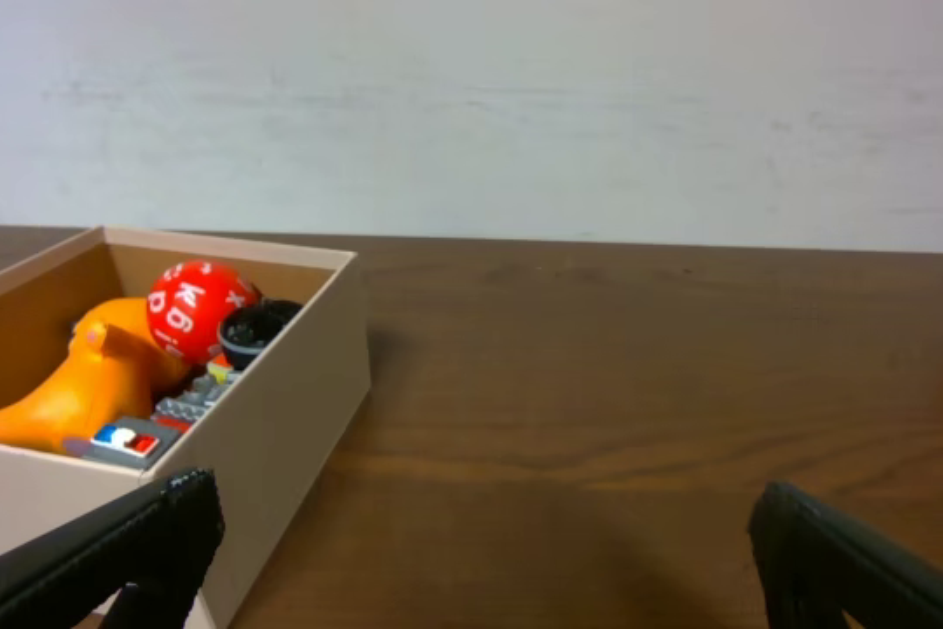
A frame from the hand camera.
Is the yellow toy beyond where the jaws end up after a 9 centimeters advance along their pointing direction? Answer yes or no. Yes
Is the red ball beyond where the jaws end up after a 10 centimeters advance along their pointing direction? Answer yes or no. Yes
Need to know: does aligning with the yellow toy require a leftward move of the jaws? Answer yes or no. Yes
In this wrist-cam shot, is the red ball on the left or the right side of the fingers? Left
